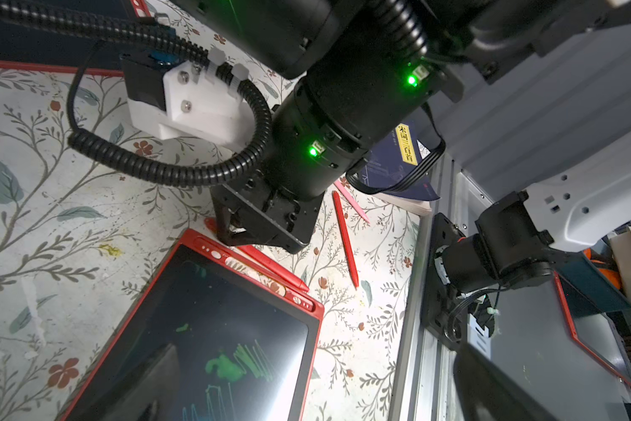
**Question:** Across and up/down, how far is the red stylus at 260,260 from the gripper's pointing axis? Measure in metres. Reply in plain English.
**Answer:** In gripper coordinates, pointing the fingers straight at the red stylus at 260,260 calls for a shift of 0.048 m left and 0.078 m down.

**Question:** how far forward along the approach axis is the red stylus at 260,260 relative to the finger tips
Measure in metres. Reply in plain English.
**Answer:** Still 0.144 m.

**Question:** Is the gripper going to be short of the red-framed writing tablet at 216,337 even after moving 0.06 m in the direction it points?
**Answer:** Yes.

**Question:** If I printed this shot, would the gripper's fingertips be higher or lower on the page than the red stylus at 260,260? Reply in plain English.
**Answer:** The gripper's fingertips are lower in the shot.

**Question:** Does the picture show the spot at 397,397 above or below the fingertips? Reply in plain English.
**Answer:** The spot at 397,397 appears below the fingertips in the picture.

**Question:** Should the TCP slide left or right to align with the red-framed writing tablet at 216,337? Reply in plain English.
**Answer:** Left.

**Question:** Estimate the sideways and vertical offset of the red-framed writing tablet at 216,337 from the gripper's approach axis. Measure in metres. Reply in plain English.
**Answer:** Move the gripper 0.072 m left and 0.094 m down.

